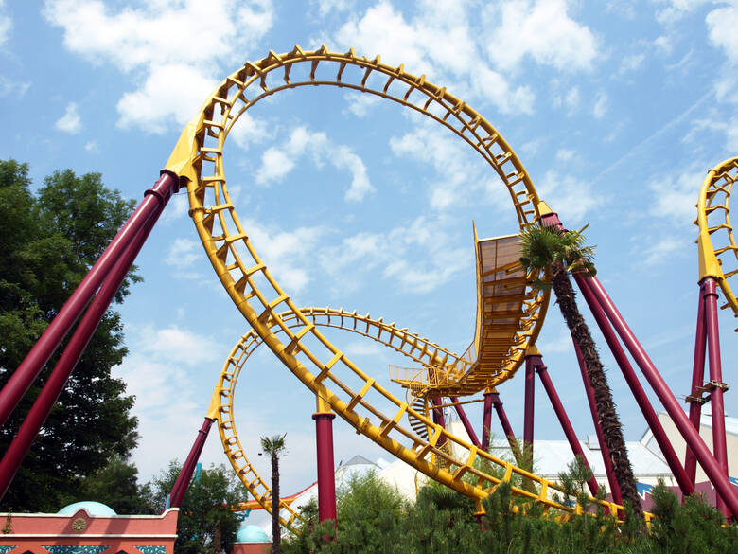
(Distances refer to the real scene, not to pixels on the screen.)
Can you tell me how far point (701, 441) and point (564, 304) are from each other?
322cm

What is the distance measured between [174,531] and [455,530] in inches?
356

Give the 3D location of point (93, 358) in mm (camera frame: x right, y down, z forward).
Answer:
(-9032, 2665, 17578)

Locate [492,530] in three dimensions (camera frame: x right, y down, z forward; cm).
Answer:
(125, 256, 543)

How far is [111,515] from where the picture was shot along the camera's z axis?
11977 millimetres

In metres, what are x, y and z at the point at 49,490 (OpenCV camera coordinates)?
(-9.68, 6.45, 16.27)

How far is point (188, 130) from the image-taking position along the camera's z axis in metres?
10.8

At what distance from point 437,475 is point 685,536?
3.98m

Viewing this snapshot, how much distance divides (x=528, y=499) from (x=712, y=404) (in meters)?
5.00

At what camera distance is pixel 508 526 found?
5.34 m

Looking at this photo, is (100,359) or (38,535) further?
(100,359)

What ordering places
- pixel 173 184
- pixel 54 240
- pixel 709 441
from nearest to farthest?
pixel 173 184 → pixel 54 240 → pixel 709 441

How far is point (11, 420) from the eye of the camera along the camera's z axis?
15.7 metres

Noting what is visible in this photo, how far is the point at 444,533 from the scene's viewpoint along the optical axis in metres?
5.86

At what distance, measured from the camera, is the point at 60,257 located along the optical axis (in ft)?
55.2

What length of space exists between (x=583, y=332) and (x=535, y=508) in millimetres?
3319

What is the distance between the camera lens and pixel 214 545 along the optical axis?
2783 centimetres

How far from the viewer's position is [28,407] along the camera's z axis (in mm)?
15570

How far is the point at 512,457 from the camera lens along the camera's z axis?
877 inches

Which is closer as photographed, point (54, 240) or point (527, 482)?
point (527, 482)

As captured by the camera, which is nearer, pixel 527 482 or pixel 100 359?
pixel 527 482

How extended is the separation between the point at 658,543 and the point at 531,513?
1.37 m

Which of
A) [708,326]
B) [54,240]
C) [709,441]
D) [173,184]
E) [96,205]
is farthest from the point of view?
[709,441]
